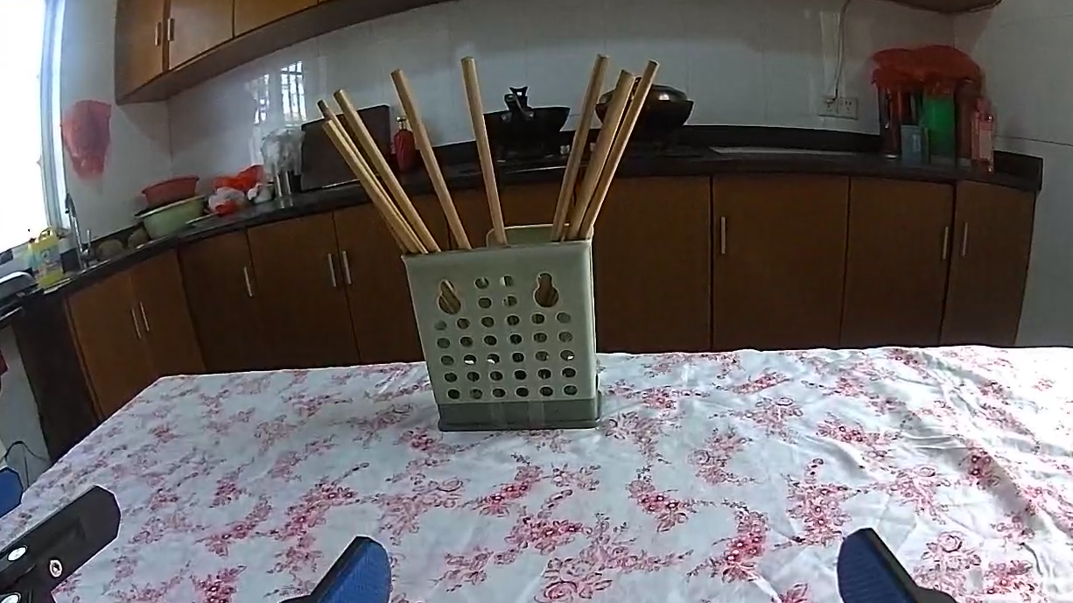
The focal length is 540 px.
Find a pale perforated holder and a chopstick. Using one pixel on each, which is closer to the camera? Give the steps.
Pale perforated holder: pixel (507, 318), depth: about 37.2 cm
Chopstick: pixel (579, 140), depth: about 29.8 cm
Compare the depths: 29.8 < 37.2
Answer: chopstick
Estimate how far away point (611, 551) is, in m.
0.286
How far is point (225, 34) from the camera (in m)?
1.310
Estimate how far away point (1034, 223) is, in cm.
138.1
